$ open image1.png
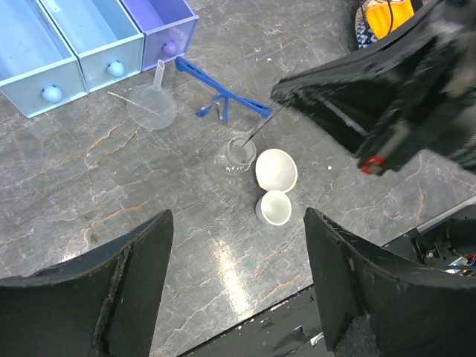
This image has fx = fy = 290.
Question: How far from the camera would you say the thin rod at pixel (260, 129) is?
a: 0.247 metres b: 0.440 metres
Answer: b: 0.440 metres

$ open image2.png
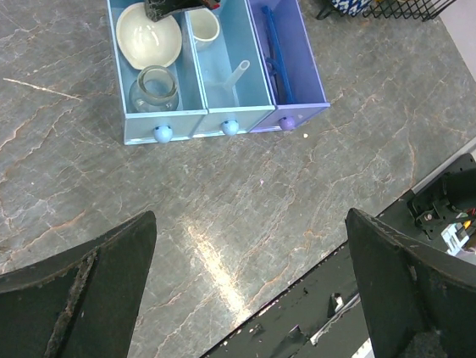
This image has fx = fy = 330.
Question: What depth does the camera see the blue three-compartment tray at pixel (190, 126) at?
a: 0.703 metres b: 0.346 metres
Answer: b: 0.346 metres

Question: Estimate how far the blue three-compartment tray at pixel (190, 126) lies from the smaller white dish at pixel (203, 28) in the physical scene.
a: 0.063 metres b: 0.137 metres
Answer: b: 0.137 metres

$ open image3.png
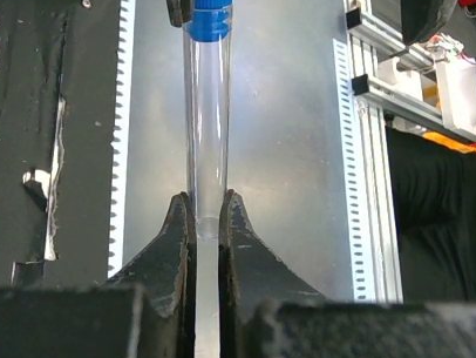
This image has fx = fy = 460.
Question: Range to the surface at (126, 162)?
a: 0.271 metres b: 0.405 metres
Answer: b: 0.405 metres

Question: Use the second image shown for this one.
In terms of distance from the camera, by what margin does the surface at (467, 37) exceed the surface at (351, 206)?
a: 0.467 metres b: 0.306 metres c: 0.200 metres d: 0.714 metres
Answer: c: 0.200 metres

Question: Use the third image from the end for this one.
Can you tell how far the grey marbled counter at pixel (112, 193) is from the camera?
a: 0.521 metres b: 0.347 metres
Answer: b: 0.347 metres

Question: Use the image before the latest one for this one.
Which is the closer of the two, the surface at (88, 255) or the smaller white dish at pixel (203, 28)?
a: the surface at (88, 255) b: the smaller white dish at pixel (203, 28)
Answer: a: the surface at (88, 255)

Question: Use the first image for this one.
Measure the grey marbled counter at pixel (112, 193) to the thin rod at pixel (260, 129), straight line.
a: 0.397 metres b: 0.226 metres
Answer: b: 0.226 metres

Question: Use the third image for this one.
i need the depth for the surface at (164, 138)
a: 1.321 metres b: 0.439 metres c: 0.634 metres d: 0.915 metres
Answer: b: 0.439 metres

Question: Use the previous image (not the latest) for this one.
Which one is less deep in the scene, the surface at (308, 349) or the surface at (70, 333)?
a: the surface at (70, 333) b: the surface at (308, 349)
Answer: a: the surface at (70, 333)

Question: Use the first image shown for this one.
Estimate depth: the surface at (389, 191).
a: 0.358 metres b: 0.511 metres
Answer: b: 0.511 metres

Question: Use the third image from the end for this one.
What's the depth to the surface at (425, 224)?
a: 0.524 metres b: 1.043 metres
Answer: a: 0.524 metres

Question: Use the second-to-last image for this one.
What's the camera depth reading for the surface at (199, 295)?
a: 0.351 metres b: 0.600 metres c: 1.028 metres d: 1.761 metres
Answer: a: 0.351 metres

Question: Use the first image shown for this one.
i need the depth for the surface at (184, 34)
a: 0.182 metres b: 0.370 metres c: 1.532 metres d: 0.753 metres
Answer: b: 0.370 metres

